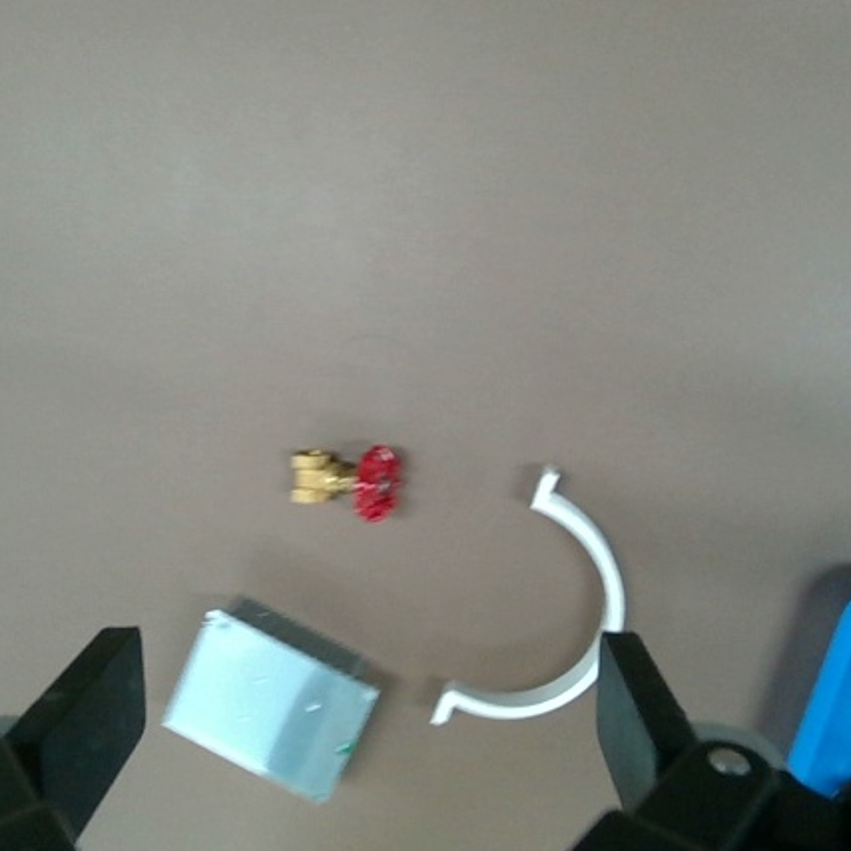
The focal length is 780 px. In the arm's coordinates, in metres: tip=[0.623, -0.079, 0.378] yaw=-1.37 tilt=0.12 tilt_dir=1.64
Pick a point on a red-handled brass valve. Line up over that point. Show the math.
Red-handled brass valve: at (349, 481)
Spot straight below the gripper: (472, 430)
Error right in the image: about -0.084 m
Error up in the image: about -0.031 m
Image right, in the arm's axes = (cos(yaw), sin(yaw)) = (cos(-1.37), sin(-1.37)) = (0.199, -0.980)
Image up, in the arm's axes = (-sin(yaw), cos(yaw)) = (0.980, 0.199)
Move = error right * image right + error up * image up = -0.084 * (0.199, -0.980) + (-0.031) * (0.980, 0.199) = (-0.047, 0.076) m
New position = tip + move = (0.623, -0.079) + (-0.047, 0.076) = (0.576, -0.003) m
Length of the move = sqrt((-0.047)^2 + 0.076^2) = 0.089 m
Lined up before the move (within 0.02 m)? 0.089 >= 0.02, so no
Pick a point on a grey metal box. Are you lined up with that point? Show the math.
Grey metal box: at (270, 700)
Spot straight below the gripper: (472, 430)
Error right in the image: about -0.144 m
Error up in the image: about -0.187 m
Image right, in the arm's axes = (cos(yaw), sin(yaw)) = (cos(-1.37), sin(-1.37)) = (0.199, -0.980)
Image up, in the arm's axes = (-sin(yaw), cos(yaw)) = (0.980, 0.199)
Move = error right * image right + error up * image up = -0.144 * (0.199, -0.980) + (-0.187) * (0.980, 0.199) = (-0.212, 0.104) m
New position = tip + move = (0.623, -0.079) + (-0.212, 0.104) = (0.411, 0.025) m
Length of the move = sqrt((-0.212)^2 + 0.104^2) = 0.236 m
Lined up (within 0.02 m)? 0.236 >= 0.02, so no
